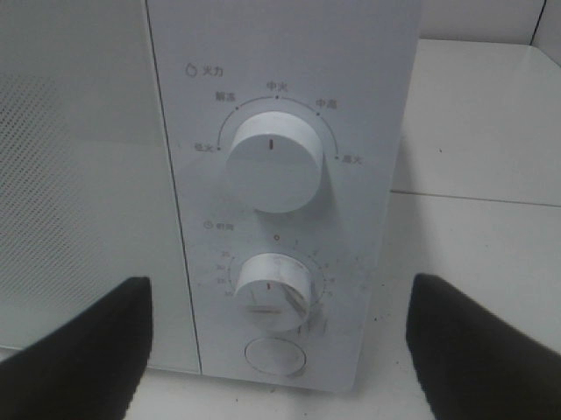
Along its own axes, the gripper should go toward the round button by 0.001 metres to the left and 0.106 metres down.
Straight-line range from the fingertips to the timer knob: 0.081 metres.
The approach depth from the fingertips to the round button is about 0.102 metres.
